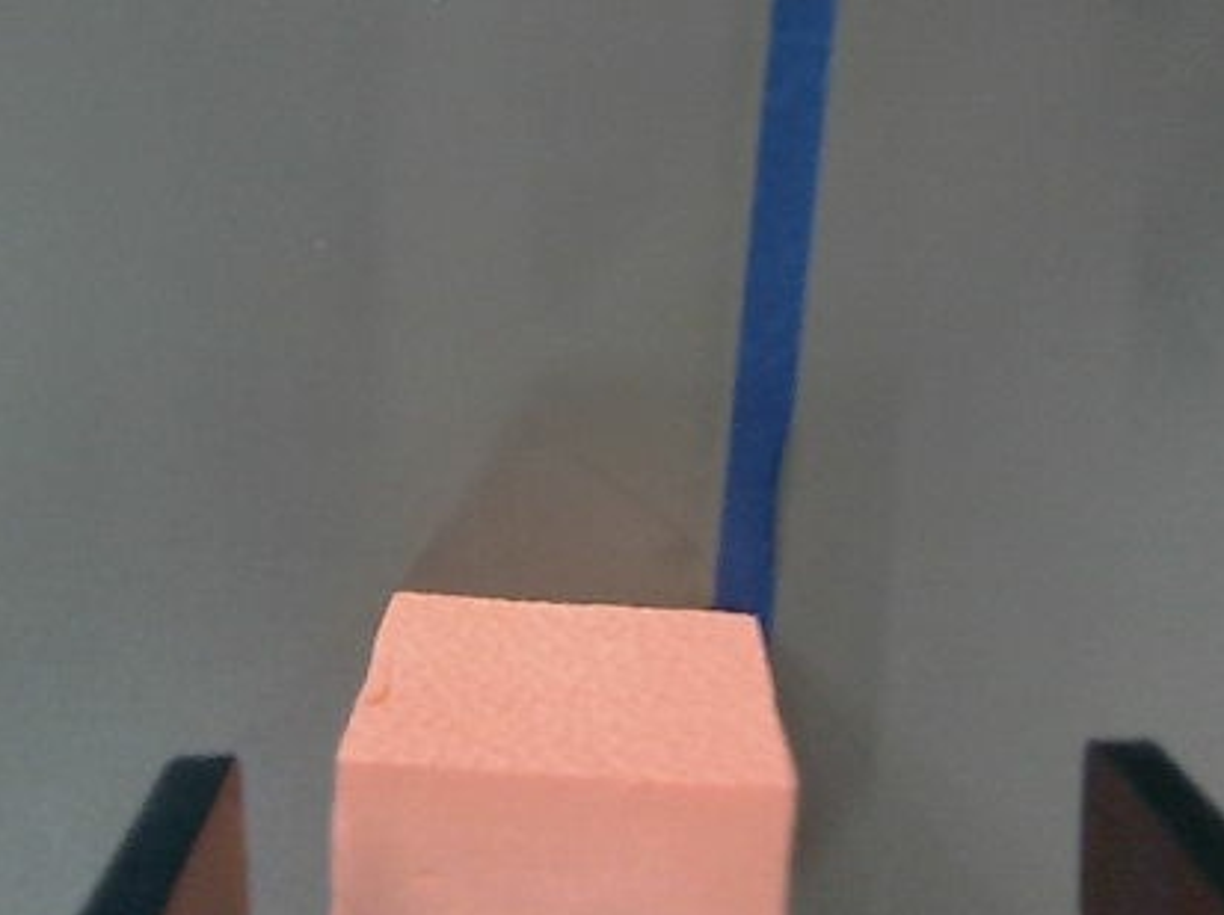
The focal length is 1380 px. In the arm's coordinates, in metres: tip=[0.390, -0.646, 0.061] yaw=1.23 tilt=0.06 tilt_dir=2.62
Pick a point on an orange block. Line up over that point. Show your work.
Orange block: pixel (567, 777)
Going straight down, the gripper lands at: (645, 737)
Gap right in the image ≈ -0.010 m
Gap up in the image ≈ -0.002 m
Image right, in the arm's axes = (cos(yaw), sin(yaw)) = (cos(1.23), sin(1.23)) = (0.334, 0.942)
Image up, in the arm's axes = (-sin(yaw), cos(yaw)) = (-0.942, 0.334)
Move = gap right × image right + gap up × image up = -0.010 × (0.334, 0.942) + (-0.002) × (-0.942, 0.334) = (-0.001, -0.010) m
Goal = tip + move = (0.390, -0.646) + (-0.001, -0.010) = (0.389, -0.656) m
Distance to move = √((-0.001)² + (-0.010)²) = 0.010 m
Lined up to begin with (within 0.02 m)? 0.010 < 0.02, so yes
